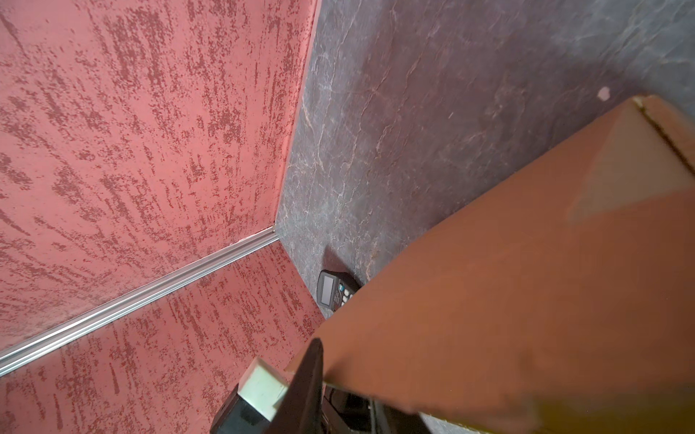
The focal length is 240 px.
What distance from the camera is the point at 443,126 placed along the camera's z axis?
9.24 inches

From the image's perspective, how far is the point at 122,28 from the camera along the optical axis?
23.1cm

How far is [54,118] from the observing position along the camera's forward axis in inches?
9.85

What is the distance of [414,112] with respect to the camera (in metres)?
0.25

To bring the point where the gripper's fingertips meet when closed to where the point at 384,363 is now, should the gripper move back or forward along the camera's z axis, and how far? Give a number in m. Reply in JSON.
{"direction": "back", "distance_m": 0.017}

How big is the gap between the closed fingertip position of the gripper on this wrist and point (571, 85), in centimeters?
20.8

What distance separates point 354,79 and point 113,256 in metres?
0.53

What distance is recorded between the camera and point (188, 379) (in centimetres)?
56.6

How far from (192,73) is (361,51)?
0.21 metres

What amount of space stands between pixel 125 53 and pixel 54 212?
0.24 meters

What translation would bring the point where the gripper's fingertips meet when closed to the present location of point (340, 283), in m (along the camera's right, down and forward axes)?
(-0.005, 0.077, 0.368)

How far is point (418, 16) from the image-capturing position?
21.8cm

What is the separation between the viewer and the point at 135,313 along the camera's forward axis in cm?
59.5

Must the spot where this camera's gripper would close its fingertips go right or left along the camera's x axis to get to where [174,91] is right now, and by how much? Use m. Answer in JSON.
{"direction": "left", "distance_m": 0.208}

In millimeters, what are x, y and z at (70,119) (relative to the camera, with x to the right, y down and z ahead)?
(-291, -91, 259)

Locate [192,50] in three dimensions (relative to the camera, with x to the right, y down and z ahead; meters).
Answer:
(-0.174, -0.173, 0.279)

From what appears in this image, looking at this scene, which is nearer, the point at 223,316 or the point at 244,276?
the point at 223,316

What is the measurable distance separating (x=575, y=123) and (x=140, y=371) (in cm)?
82.2

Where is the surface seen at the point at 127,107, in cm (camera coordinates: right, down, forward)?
(-25.2, -11.2, 28.5)

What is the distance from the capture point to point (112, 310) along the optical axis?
0.57 m

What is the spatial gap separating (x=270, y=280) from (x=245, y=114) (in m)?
0.49

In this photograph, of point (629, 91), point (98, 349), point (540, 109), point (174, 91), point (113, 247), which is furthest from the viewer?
point (98, 349)

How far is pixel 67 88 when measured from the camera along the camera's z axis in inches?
9.40

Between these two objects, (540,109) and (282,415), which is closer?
(282,415)

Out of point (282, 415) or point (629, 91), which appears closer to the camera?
point (282, 415)

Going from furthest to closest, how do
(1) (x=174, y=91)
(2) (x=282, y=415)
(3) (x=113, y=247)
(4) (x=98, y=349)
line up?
1. (4) (x=98, y=349)
2. (3) (x=113, y=247)
3. (1) (x=174, y=91)
4. (2) (x=282, y=415)

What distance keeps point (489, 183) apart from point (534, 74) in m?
0.08
